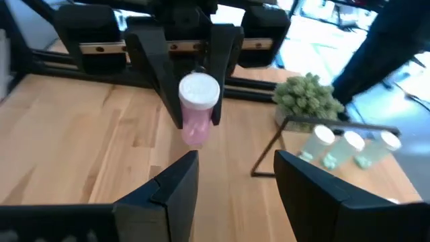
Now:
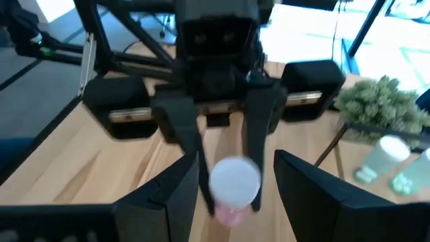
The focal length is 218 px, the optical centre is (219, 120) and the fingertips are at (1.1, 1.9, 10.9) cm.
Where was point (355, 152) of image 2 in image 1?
[294, 140]
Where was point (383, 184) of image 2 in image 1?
[318, 163]
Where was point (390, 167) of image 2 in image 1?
[322, 150]
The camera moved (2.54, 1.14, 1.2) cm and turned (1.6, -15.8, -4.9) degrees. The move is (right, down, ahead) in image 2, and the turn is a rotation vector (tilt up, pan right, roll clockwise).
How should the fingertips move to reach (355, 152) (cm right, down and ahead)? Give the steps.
Same point in image 1: (294, 140)
Lens distortion: small
Without the rotation = (294, 140) rotated by (-1.6, 15.8, 4.9) degrees = (368, 160)
Parallax in x = 368 - 355 = 13 px
Pixels from centre = 368 - 219 = 149 px
Depth = (focal length * move right - pixels from centre * move ahead) / parallax = (218 * 2.54 - 149 * 1.2) / 13 = (553.72 - 178.8) / 13 = 374.92 / 13 = 28.8 cm
Right of the camera: about 18.1 cm
Down from the camera: about 4.3 cm
From the fingertips = (right, down, depth) - fingertips = (18.1, 4.3, 28.8) - (1.1, 1.9, 10.9) = (17.0, 2.4, 17.9) cm
If I closed now, would that point be between the fingertips? no
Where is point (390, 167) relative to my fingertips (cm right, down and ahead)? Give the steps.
Same point in image 1: (322, 150)
Lens distortion: small, but there's too little parallax to triangulate reliably
Estimated depth: about 22.5 cm
Right of the camera: about 17.8 cm
Down from the camera: about 4.9 cm
From the fingertips = (right, down, depth) - fingertips = (17.8, 4.9, 22.5) - (1.1, 1.9, 10.9) = (16.7, 3.0, 11.6) cm
If I closed now, would that point be between the fingertips? no
